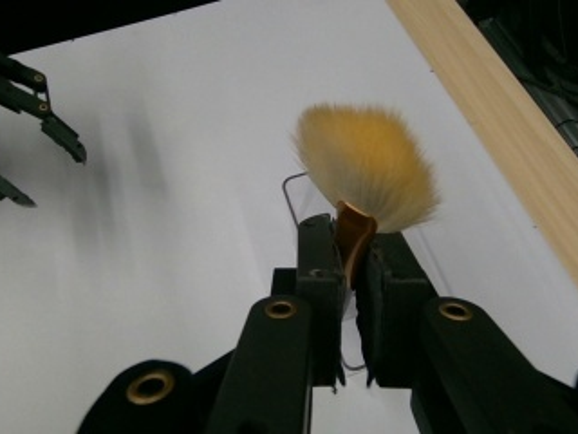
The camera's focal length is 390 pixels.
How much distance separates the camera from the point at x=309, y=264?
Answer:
The point at x=309, y=264 sits about 8.3 centimetres away.
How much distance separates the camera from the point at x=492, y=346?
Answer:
The point at x=492, y=346 sits about 6.0 centimetres away.
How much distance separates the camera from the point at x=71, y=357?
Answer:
The point at x=71, y=357 sits about 32.8 centimetres away.
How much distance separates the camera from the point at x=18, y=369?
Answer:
The point at x=18, y=369 sits about 32.7 centimetres away.
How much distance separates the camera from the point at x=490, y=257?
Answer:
The point at x=490, y=257 sits about 33.7 centimetres away.
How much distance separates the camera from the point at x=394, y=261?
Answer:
The point at x=394, y=261 sits about 8.2 centimetres away.
